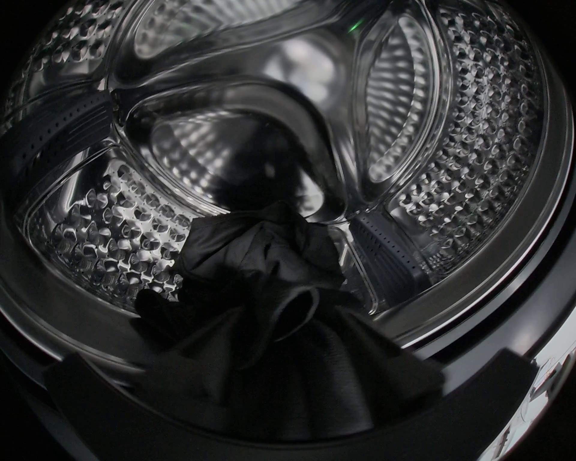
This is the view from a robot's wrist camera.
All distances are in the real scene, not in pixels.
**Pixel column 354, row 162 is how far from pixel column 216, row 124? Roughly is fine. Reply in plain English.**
Estimated: 19cm.

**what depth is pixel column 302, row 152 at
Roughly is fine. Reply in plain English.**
19cm, roughly.

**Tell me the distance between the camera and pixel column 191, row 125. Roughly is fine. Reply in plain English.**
15cm.

